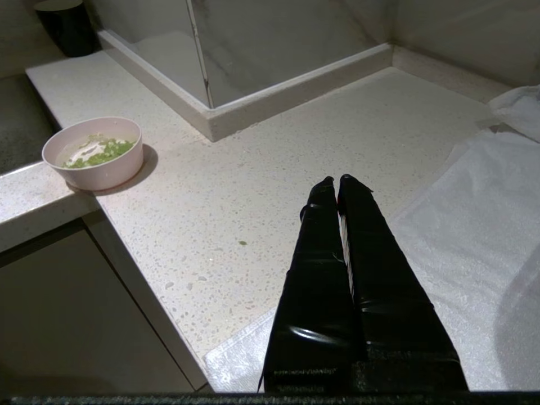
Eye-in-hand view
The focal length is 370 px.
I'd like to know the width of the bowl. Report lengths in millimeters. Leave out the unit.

112

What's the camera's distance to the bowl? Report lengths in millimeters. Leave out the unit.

428

